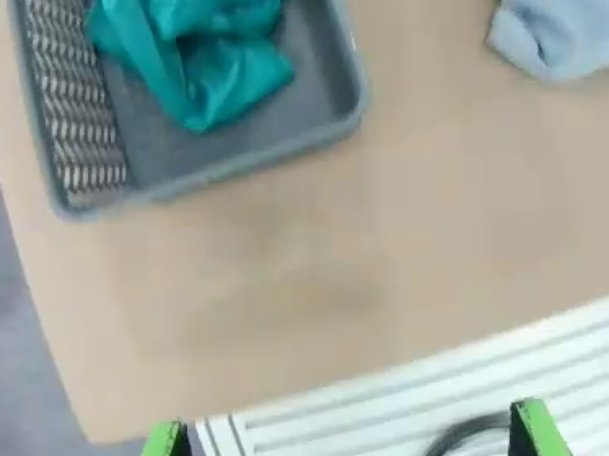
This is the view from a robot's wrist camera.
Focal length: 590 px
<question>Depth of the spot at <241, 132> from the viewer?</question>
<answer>approximately 18.8 inches</answer>
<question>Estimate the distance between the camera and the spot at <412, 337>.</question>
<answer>approximately 18.6 inches</answer>
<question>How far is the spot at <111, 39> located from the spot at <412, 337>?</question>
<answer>approximately 14.0 inches</answer>
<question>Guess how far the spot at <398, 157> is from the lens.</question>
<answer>approximately 18.3 inches</answer>
